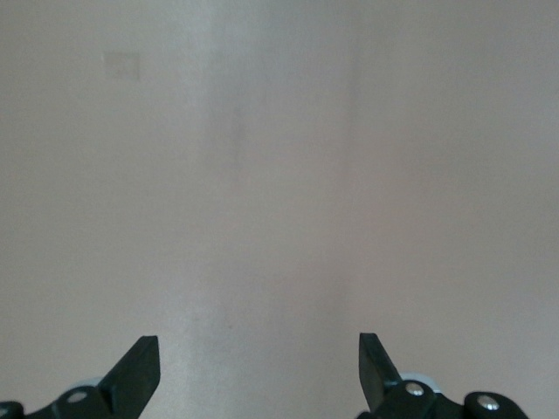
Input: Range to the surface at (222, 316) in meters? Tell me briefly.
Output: About 0.319m.
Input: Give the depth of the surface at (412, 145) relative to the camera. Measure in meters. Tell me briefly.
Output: Somewhere near 0.322m.
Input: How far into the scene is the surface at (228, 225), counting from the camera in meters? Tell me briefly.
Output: I'd say 0.311m.
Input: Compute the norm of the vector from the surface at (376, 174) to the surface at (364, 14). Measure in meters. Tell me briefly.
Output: About 0.145m apart.
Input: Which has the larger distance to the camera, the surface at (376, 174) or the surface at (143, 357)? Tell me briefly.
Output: I'd go with the surface at (376, 174).
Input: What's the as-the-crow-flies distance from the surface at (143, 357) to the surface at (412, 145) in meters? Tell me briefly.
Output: Roughly 0.288m in a straight line.
